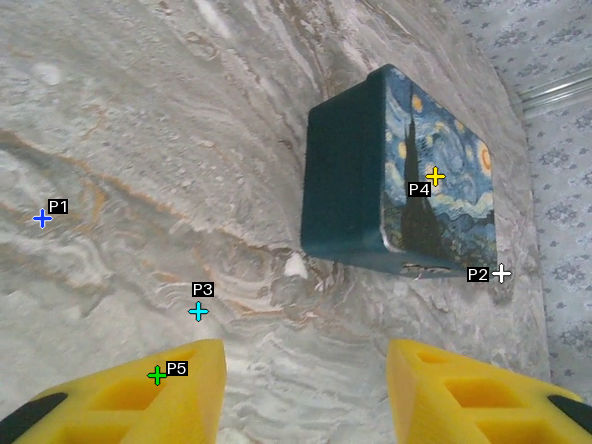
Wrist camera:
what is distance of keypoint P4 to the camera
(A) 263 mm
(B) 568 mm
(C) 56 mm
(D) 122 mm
A

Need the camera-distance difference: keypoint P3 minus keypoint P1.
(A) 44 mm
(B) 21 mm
A

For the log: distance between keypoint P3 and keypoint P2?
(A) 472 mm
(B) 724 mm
A

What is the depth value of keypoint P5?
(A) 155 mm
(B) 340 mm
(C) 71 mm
C

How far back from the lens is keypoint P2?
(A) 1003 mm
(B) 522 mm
B

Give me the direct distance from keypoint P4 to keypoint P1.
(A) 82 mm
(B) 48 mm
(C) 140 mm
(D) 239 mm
D

